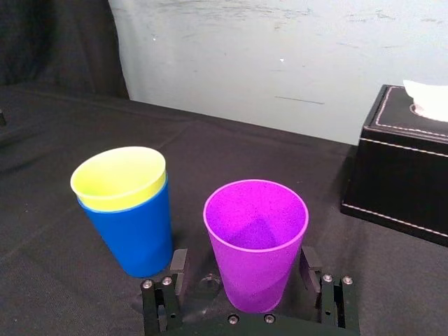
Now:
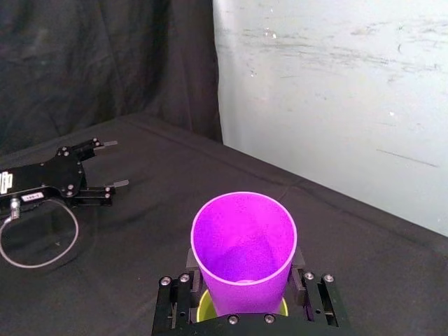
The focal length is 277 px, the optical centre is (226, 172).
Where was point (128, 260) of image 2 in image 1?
[14, 201]
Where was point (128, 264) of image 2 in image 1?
[14, 203]
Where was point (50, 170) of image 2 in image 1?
out of view
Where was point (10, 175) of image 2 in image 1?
out of view
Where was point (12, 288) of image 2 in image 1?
out of view
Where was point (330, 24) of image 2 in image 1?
out of view
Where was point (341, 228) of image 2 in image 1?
[239, 145]
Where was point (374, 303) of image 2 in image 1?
hidden
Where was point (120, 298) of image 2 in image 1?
[3, 232]
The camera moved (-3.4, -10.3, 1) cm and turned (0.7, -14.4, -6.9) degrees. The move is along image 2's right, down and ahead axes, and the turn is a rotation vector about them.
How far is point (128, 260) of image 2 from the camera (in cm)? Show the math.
Same point in image 1: (14, 201)
Lens distortion: small
With the camera's turn undone = (14, 201) rotated by (-0.7, 14.4, 6.9) degrees = (106, 182)
Parallax in y = 182 − 260 = -78 px
Pixels from centre = 182 − 172 = 10 px
Depth = (focal length × move down − pixels from centre × move ahead) ÷ parallax = (277 × (-10.3) − 10 × 1) ÷ (-78) = (-2853.1 − 10) ÷ (-78) = -2863.1 ÷ (-78) = 36.7 cm
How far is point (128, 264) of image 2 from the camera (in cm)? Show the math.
Same point in image 1: (14, 203)
Lens distortion: small
With the camera's turn undone = (14, 203) rotated by (-0.7, 14.4, 6.9) degrees = (106, 184)
Parallax in y = 184 − 264 = -80 px
Pixels from centre = 184 − 172 = 12 px
Depth = (focal length × move down − pixels from centre × move ahead) ÷ parallax = (277 × (-10.3) − 12 × 1) ÷ (-80) = (-2853.1 − 12) ÷ (-80) = -2865.1 ÷ (-80) = 35.8 cm
